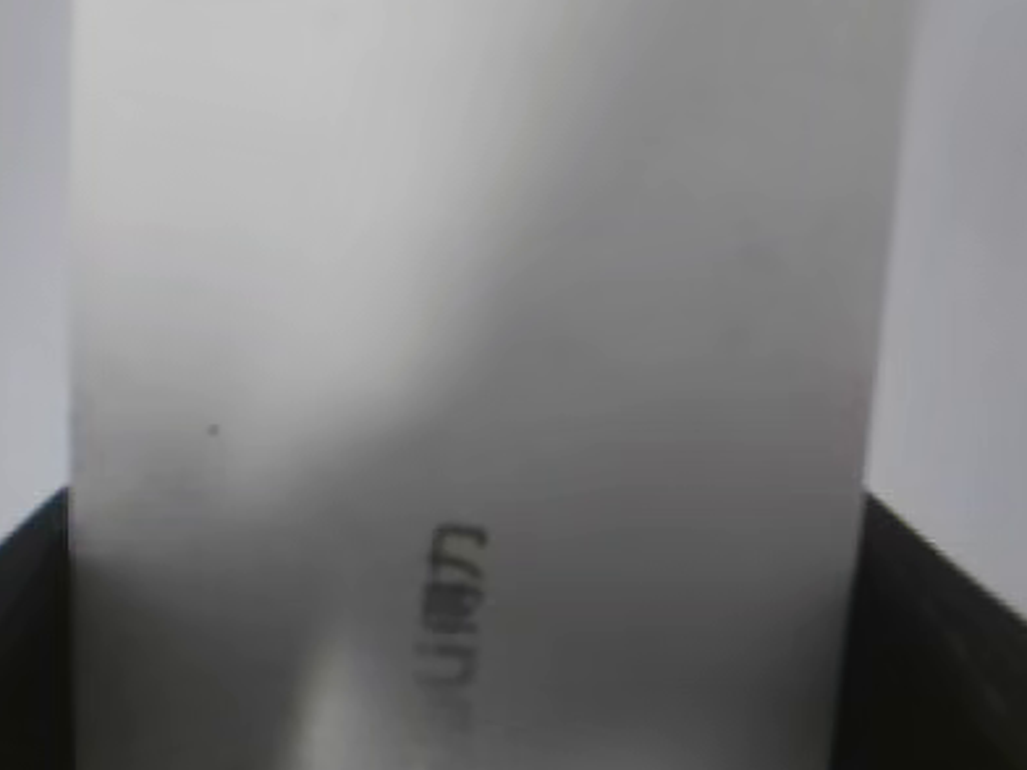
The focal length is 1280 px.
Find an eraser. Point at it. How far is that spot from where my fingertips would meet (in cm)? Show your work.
Where the fingertips would meet: at (446, 562), depth ≈ 12.1 cm
Eraser: at (467, 370), depth ≈ 9.5 cm
Forward = object depth − fingertip depth = 9.5 − 12.1 = -2.6 cm
Right of the fingertips ≈ 0.2 cm
Down from the fingertips ≈ -2.0 cm
Straight-line distance = √(forward² + right² + down²) = √((-2.6)² + 0.2² + (-2.0)²) = 3.3 cm
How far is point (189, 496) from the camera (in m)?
0.097
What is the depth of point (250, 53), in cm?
9.2
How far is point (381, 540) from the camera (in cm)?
9.7
